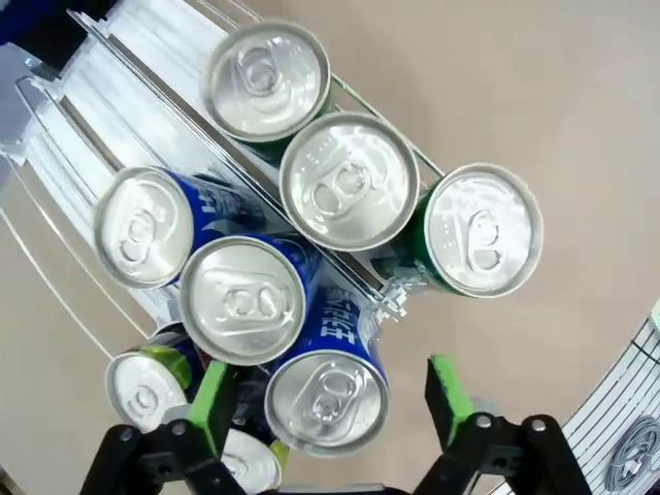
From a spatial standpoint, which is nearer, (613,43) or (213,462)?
(213,462)

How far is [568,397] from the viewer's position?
28.6 cm

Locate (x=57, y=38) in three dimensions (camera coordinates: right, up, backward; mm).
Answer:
(-259, 201, -239)

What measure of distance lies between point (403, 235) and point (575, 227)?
21.3cm

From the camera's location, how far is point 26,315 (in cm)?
29.7

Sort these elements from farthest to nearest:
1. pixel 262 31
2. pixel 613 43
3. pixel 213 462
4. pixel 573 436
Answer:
pixel 573 436
pixel 613 43
pixel 262 31
pixel 213 462

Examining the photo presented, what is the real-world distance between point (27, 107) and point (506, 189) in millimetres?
419

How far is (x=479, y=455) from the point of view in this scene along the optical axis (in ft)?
0.268

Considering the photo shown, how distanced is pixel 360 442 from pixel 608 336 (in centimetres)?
28.9

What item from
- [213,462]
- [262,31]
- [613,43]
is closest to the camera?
[213,462]

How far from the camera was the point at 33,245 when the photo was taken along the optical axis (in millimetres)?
290

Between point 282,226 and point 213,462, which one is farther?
point 282,226

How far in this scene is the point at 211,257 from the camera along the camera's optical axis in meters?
0.139

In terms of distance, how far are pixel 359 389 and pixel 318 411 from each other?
20 mm

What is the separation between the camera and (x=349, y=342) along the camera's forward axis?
15.0cm

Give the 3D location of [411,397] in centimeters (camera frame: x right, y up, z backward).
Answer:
(6.8, -12.2, -28.9)

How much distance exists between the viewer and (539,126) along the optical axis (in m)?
0.265

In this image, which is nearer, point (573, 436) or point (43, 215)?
point (43, 215)

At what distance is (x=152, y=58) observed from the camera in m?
0.265

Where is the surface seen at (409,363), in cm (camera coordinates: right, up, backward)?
(6.4, -9.1, -28.6)

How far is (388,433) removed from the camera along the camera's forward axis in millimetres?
293

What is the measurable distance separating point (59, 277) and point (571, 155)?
0.483 meters
